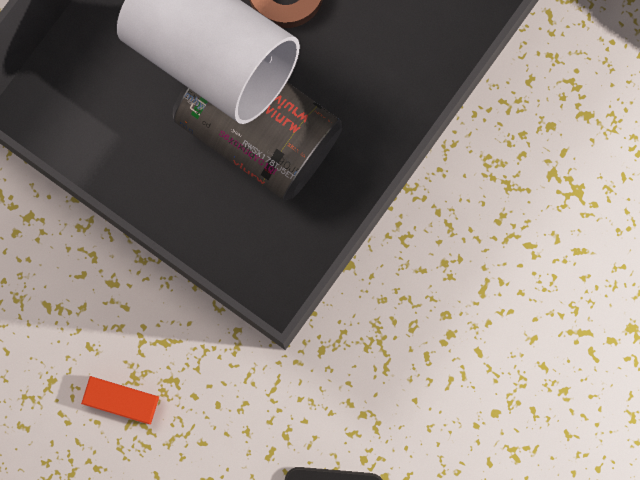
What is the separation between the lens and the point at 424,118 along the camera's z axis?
1279mm

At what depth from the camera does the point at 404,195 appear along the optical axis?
4.185ft

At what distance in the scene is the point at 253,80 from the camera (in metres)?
1.197

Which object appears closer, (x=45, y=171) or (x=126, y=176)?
(x=45, y=171)

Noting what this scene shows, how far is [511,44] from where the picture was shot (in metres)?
1.289

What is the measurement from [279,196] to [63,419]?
238mm

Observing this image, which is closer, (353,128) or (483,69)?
(483,69)

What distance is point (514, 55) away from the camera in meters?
1.288

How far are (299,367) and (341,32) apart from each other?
263 millimetres

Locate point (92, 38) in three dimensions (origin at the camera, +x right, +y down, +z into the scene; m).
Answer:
(-0.177, -0.157, 1.284)

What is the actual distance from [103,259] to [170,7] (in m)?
0.224

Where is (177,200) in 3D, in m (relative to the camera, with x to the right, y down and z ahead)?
(-0.110, -0.030, 1.271)

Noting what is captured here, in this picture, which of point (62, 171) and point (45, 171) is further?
point (62, 171)

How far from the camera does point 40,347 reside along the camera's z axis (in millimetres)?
1261

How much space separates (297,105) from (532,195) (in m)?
0.203

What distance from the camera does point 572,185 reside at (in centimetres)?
127.8

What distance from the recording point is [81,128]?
1276mm

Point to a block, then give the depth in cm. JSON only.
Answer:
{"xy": [120, 400], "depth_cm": 124.5}
